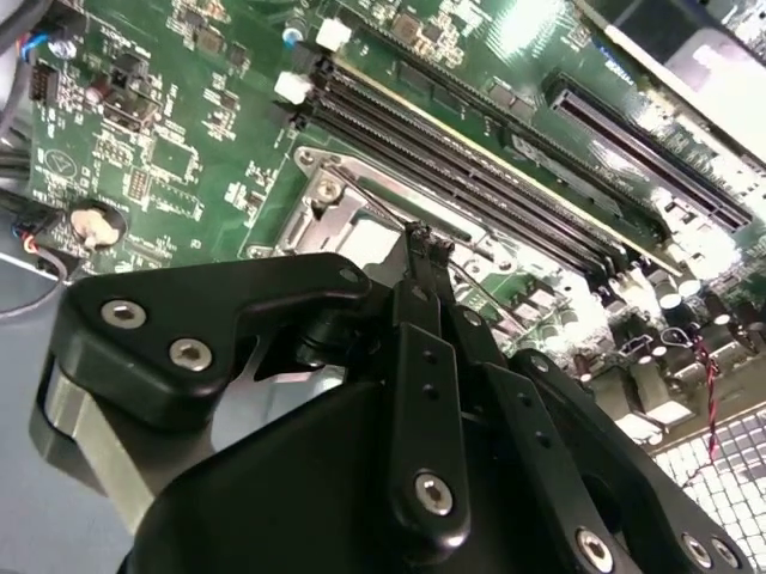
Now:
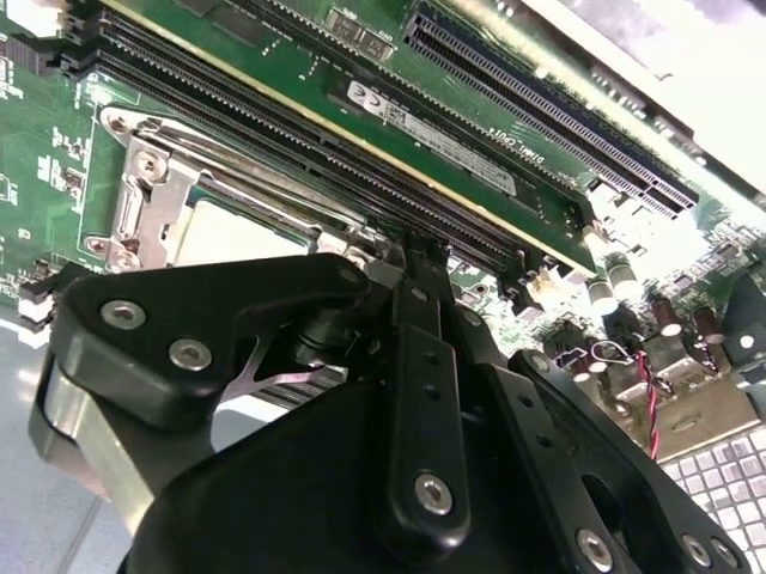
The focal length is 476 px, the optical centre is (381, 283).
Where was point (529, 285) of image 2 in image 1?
[616, 284]
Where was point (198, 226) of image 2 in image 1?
[353, 239]
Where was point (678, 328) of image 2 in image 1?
[727, 318]
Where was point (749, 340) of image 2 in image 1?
out of view
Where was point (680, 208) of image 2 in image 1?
[737, 225]
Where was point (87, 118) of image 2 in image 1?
[281, 155]
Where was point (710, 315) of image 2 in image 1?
[751, 307]
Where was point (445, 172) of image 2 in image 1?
[577, 200]
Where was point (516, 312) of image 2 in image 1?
[604, 306]
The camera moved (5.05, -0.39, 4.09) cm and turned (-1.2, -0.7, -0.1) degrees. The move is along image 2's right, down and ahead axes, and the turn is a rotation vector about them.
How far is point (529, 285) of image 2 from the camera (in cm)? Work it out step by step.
Same point in image 1: (616, 284)
Lens distortion: small
Corrected for the turn = (616, 284) rotated by (1.2, 0.7, 0.1) degrees = (623, 274)
Parallax in x = 623 - 529 = 94 px
Pixels from centre = 623 - 381 = 242 px
Depth = (focal length * move right - pixels from centre * move ahead) / parallax = (476 * 5.05 - 242 * 4.09) / 94 = (2403.8 - 989.78) / 94 = 1414.02 / 94 = 15.0 cm
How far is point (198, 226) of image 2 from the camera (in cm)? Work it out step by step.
Same point in image 1: (353, 239)
Lens distortion: small
Corrected for the turn = (353, 239) rotated by (1.2, 0.7, 0.1) degrees = (359, 229)
Parallax in x = 359 - 198 = 161 px
Pixels from centre = 359 - 381 = -22 px
Depth = (focal length * move right - pixels from centre * move ahead) / parallax = (476 * 5.05 - (-22) * 4.09) / 161 = (2403.8 - (-89.98)) / 161 = 2493.78 / 161 = 15.5 cm
